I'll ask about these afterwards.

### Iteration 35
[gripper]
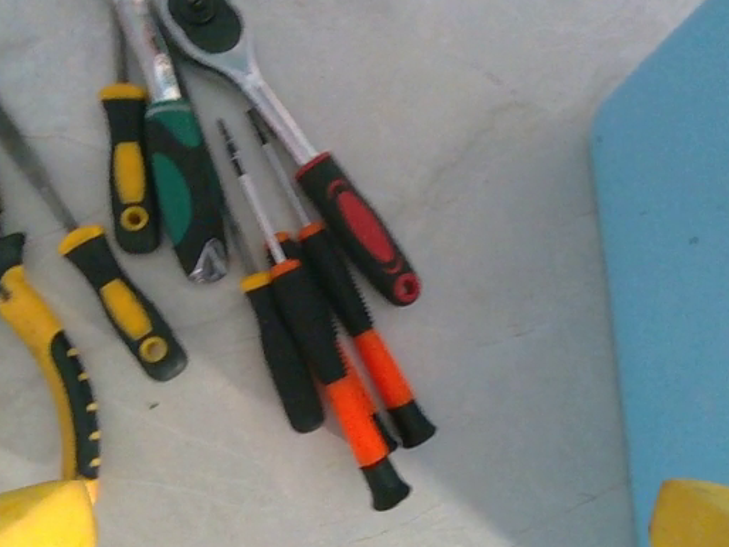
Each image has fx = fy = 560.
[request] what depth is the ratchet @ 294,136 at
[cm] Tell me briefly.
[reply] Looks like 21.7 cm.
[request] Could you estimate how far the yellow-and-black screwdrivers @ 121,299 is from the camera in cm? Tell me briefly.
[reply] Looks like 19.0 cm.
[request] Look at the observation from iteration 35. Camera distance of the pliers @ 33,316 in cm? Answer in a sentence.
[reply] It's 18.4 cm away.

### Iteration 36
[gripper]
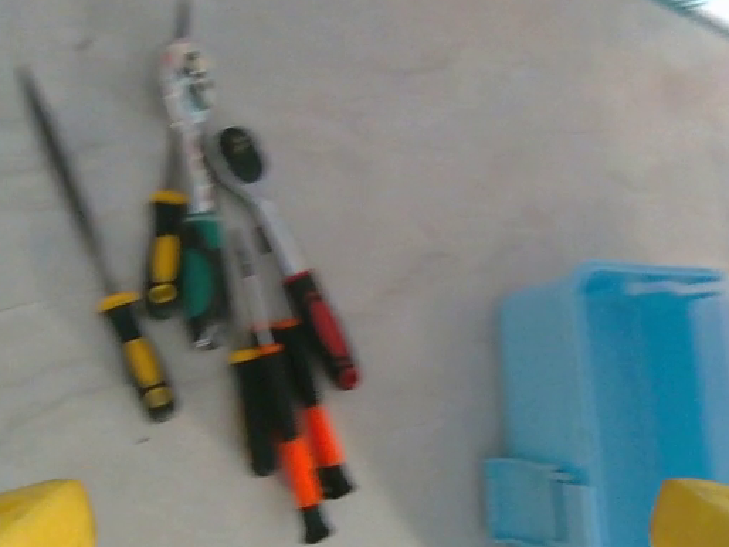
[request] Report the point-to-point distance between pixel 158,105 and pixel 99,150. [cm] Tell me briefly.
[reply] About 3.8 cm, straight-line.

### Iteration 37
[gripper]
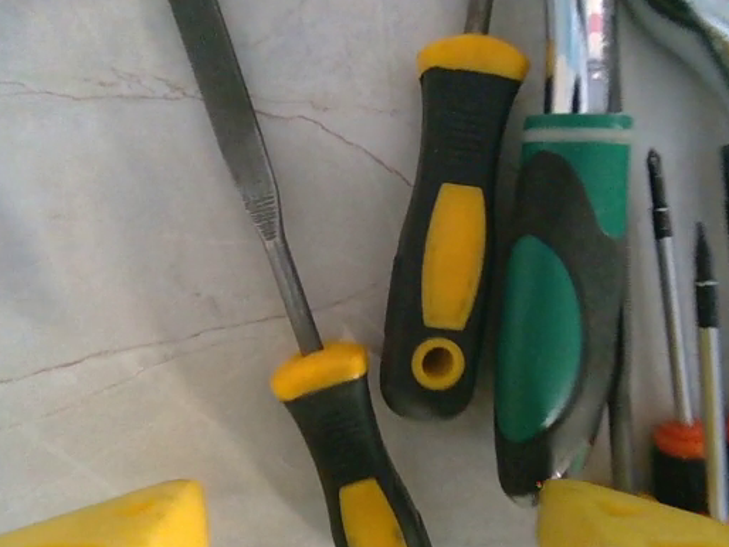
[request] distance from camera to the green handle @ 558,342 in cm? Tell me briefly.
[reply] Around 8.3 cm.
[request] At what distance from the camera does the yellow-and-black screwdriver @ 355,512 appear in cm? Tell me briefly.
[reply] 8.9 cm or so.
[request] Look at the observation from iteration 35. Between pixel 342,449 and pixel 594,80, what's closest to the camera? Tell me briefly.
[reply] Pixel 342,449, by the look of it.

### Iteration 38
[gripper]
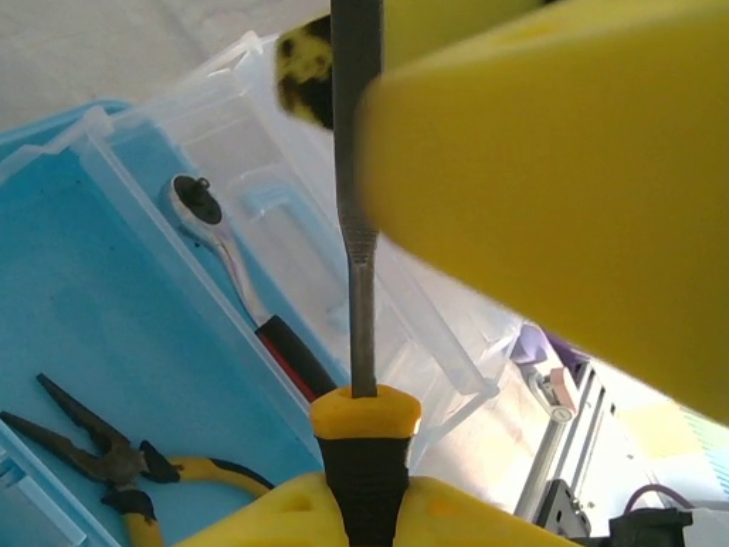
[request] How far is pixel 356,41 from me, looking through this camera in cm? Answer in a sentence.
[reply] The depth is 7.0 cm.
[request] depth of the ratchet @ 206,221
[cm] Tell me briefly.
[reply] About 26.9 cm.
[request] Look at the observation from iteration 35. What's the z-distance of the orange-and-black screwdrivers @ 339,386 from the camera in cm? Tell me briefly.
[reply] Around 19.7 cm.

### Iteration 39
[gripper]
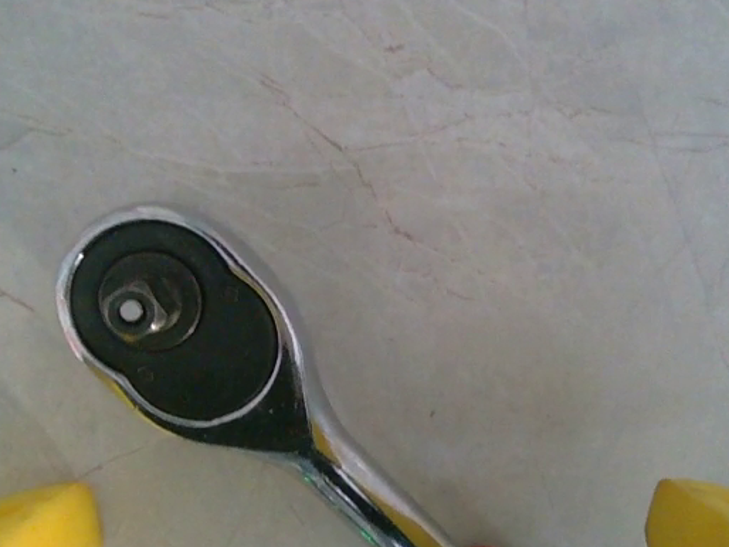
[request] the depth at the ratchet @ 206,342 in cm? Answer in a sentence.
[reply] Its depth is about 7.7 cm.
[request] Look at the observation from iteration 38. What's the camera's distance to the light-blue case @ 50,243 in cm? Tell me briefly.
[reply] Roughly 30.2 cm from the viewpoint.
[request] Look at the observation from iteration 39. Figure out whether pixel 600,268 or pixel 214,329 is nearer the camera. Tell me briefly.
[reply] Pixel 214,329.
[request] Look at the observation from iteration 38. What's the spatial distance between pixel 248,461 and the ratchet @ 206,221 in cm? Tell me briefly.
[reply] Approximately 15.4 cm.
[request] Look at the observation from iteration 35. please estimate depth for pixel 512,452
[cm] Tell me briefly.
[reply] 23.4 cm or so.
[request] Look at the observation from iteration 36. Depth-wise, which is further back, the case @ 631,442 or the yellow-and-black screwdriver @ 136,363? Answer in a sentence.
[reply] The case is further.
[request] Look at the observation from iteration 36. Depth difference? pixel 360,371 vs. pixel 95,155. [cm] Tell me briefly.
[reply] Approximately 4.0 cm.
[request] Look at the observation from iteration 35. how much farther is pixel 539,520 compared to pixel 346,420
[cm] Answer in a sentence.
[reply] I'd say 3.6 cm.
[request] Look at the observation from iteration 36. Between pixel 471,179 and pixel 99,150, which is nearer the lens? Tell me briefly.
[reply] Closer: pixel 99,150
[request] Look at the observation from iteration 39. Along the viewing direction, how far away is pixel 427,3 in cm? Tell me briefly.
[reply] Maybe 9.1 cm.
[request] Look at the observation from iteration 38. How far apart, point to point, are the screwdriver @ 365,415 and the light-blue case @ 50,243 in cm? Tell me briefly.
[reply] Looks like 28.2 cm.
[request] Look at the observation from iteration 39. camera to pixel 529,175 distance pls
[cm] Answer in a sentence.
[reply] Pixel 529,175 sits about 9.6 cm away.
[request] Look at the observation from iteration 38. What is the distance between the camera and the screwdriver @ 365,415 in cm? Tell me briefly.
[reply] Close to 8.1 cm.
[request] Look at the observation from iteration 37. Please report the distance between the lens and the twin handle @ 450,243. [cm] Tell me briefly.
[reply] About 8.5 cm from the camera.
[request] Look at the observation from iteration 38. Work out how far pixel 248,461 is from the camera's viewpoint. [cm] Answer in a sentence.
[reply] I'd estimate 33.4 cm.
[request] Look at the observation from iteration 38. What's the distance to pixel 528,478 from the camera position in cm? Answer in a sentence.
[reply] Its depth is about 54.5 cm.
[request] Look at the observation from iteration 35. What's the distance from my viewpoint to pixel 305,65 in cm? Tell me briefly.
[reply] 23.4 cm.
